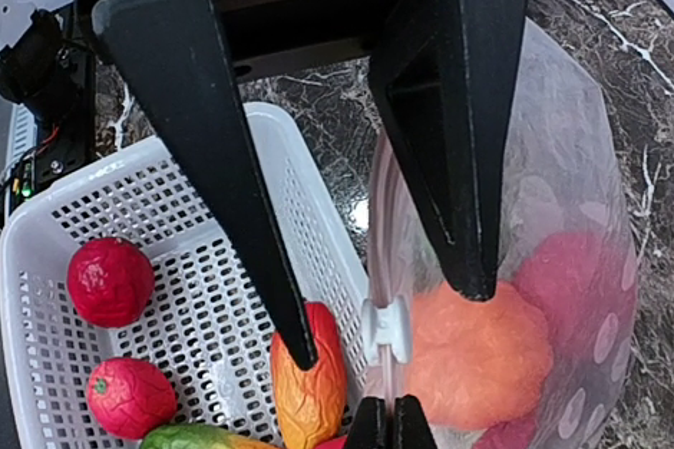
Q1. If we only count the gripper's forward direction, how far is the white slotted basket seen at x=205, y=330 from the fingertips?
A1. about 8.3 inches

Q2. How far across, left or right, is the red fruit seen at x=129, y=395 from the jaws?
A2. left by 7.1 inches

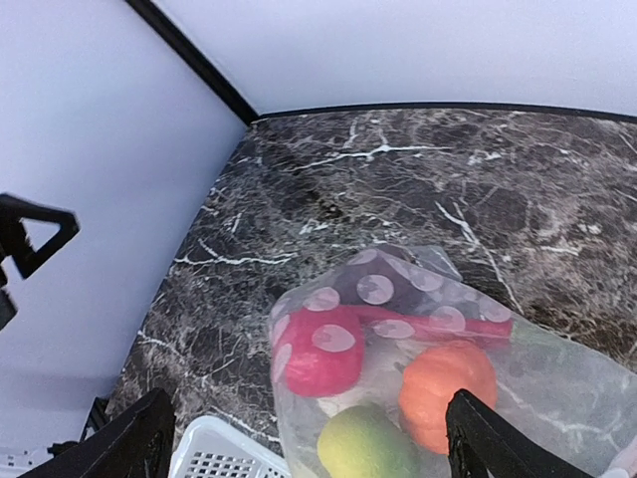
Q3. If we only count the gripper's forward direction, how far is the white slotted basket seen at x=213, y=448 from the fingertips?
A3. about 4.5 inches

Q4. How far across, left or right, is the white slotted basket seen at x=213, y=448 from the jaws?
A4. left by 3.9 inches

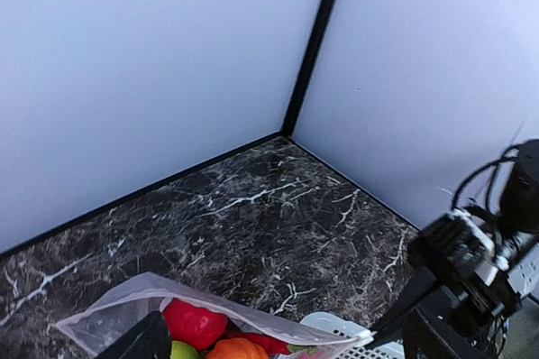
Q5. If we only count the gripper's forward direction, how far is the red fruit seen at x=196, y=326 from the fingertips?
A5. about 5.5 inches

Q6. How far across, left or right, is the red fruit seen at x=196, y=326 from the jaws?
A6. left by 3.8 inches

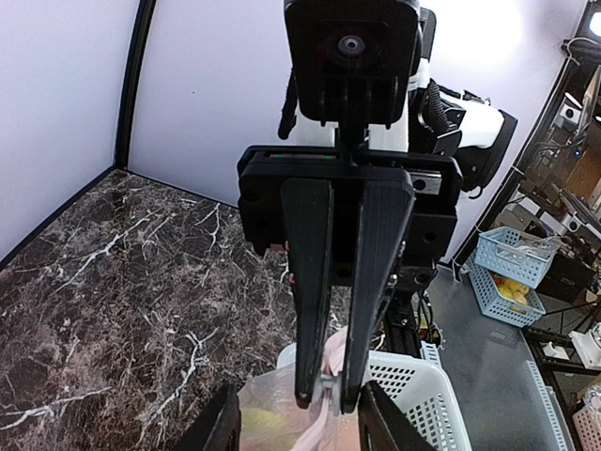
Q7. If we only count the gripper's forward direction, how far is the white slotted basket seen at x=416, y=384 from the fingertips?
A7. about 8.9 inches

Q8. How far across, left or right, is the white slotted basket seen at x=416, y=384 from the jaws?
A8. right by 7.1 inches

